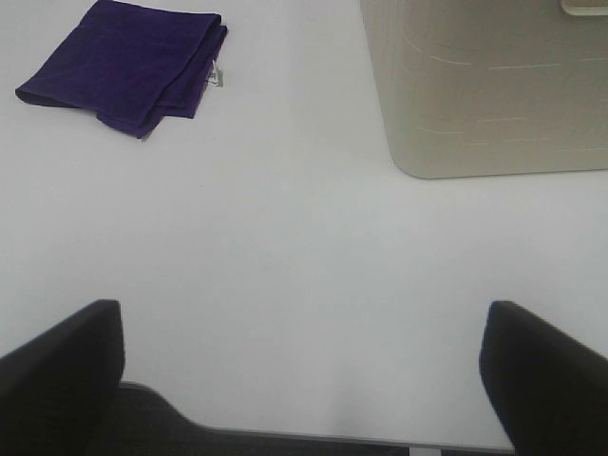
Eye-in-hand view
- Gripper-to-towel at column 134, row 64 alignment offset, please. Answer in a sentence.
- Move the gripper 16.1 centimeters left and 4.0 centimeters up.
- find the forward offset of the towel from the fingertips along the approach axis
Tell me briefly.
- Looks like 40.0 centimeters.
